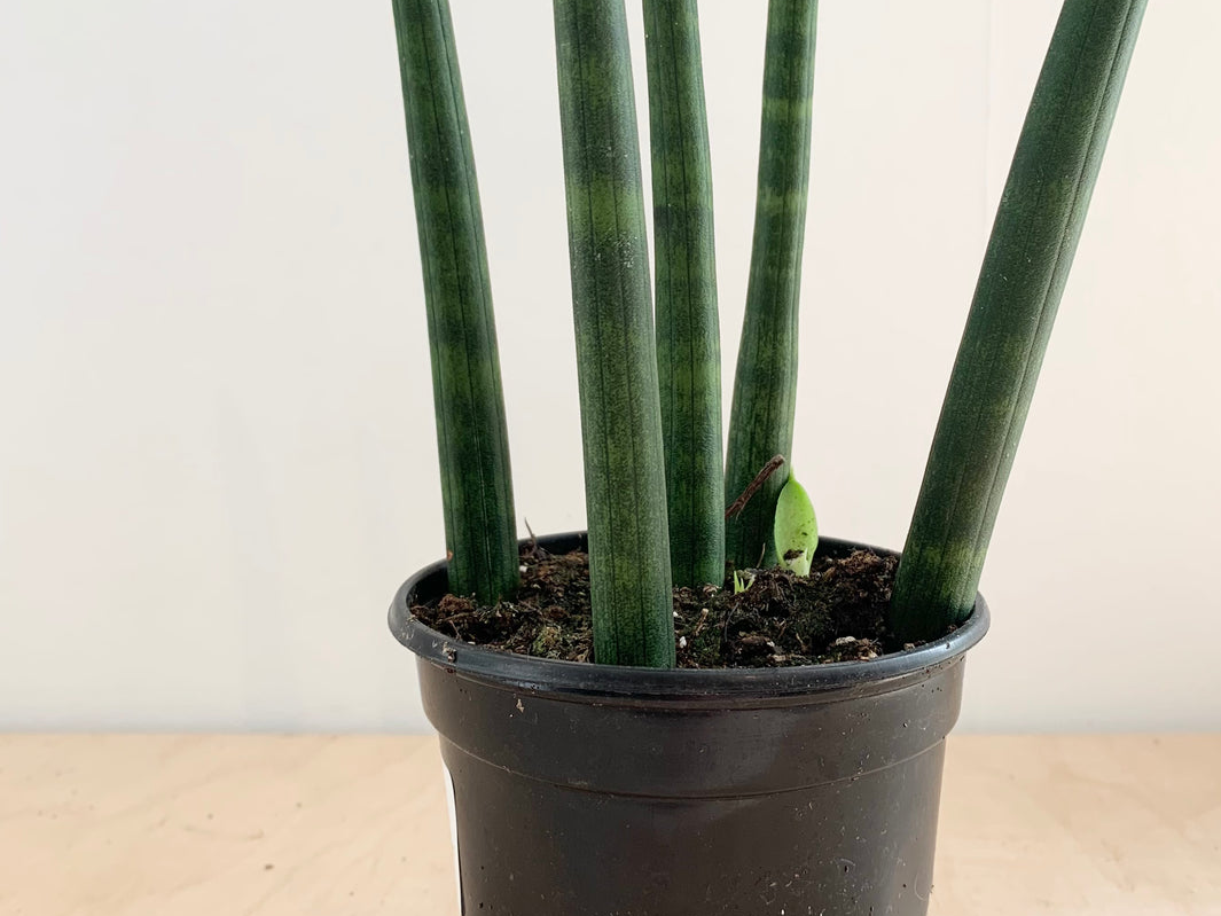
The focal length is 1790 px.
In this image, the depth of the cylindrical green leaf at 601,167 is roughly 14.1 inches.
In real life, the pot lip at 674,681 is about 4.8 inches long.
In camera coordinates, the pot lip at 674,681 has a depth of 14.4 inches.
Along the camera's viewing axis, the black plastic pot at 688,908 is 15.0 inches out.
